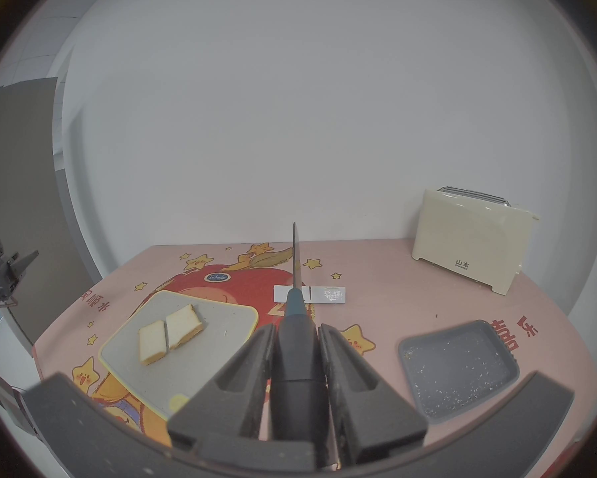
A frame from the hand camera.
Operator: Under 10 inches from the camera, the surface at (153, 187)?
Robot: no
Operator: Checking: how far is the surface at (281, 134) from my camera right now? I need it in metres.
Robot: approximately 0.380 metres
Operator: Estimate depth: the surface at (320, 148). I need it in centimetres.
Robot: approximately 38.4 centimetres
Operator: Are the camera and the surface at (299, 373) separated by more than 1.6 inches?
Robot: yes
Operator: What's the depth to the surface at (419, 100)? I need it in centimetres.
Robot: approximately 30.0 centimetres
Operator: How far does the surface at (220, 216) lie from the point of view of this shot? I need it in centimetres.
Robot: approximately 48.5 centimetres
